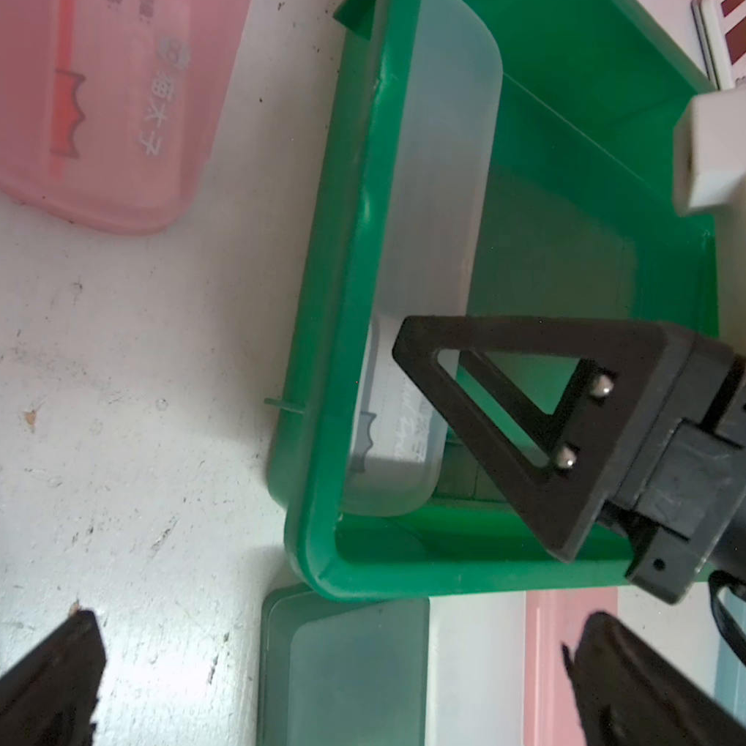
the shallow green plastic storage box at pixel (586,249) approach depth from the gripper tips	23.6 centimeters
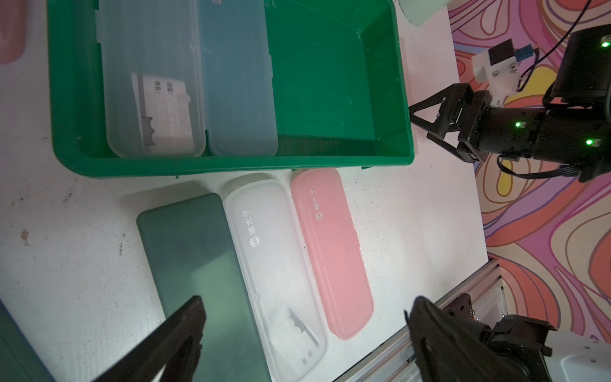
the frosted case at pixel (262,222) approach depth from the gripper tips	13.2 centimeters
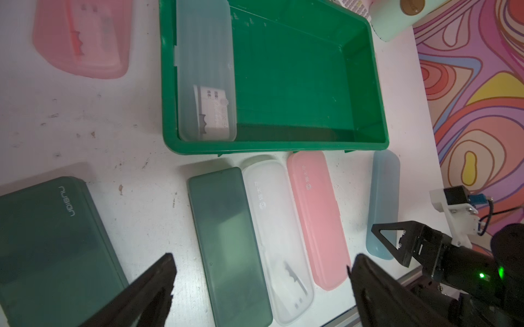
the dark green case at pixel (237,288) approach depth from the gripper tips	7.0 centimeters
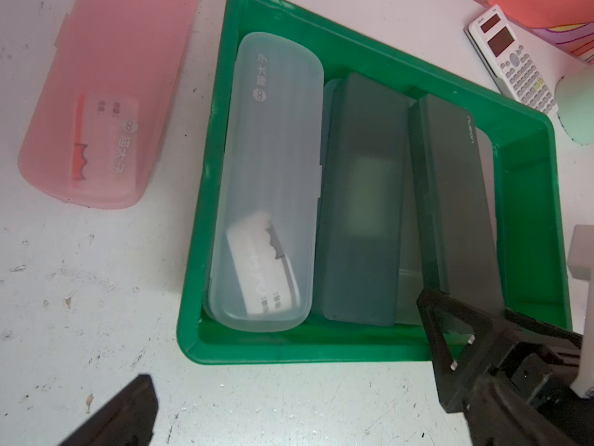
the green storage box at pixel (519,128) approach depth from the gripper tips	31.2 centimeters
